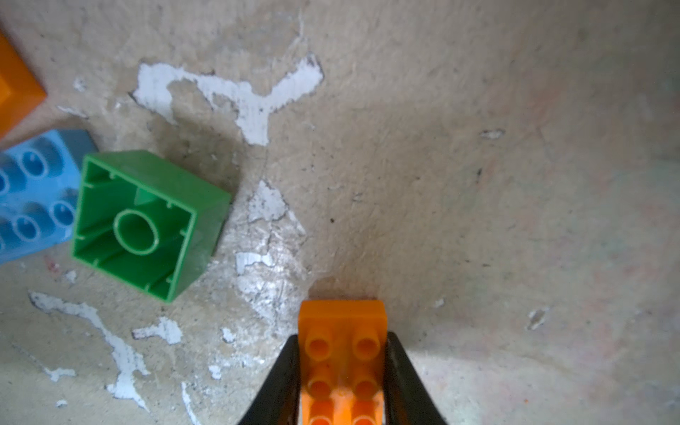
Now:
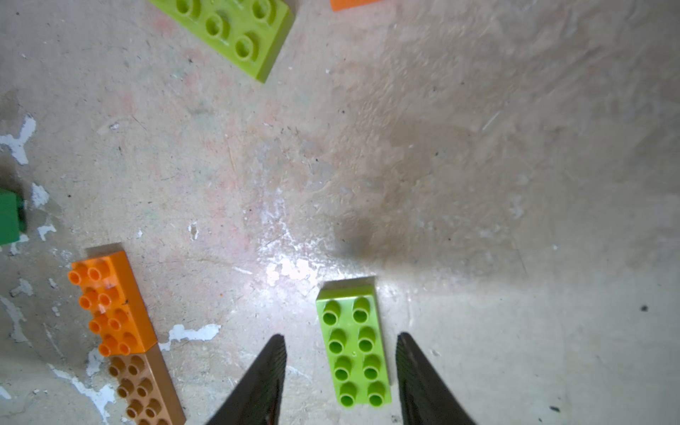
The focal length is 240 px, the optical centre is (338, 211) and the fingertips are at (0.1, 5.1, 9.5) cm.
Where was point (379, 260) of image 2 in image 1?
out of view
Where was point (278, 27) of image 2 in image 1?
out of view
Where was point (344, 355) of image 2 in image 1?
out of view
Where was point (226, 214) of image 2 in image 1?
[606, 310]
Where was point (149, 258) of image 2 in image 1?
[435, 338]
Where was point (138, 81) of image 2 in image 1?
[588, 72]
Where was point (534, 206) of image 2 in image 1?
out of view
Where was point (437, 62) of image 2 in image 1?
out of view
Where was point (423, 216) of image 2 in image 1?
out of view
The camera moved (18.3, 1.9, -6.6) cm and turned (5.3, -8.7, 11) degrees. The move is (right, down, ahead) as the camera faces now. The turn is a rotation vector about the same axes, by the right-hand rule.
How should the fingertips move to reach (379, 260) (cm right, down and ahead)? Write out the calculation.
Same point in image 1: out of view, so can't triangulate
Estimated depth ≈ 12.8 cm
Right of the camera ≈ 2.2 cm
Down from the camera ≈ 2.4 cm
Offset = (right, down, depth) - fingertips = (2.2, 2.4, 12.8) - (0.1, 5.1, 9.5) = (2.1, -2.7, 3.3) cm
Is that point where the fingertips would close? no
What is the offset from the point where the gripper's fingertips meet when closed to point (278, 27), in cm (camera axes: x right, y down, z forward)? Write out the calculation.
Same point in image 1: out of view, so can't triangulate
Estimated depth ≈ 10.4 cm
Right of the camera ≈ -2.6 cm
Down from the camera ≈ -7.5 cm
Offset = (right, down, depth) - fingertips = (-2.6, -7.5, 10.4) - (0.1, 5.1, 9.5) = (-2.7, -12.6, 0.9) cm
Is that point where the fingertips would close? no
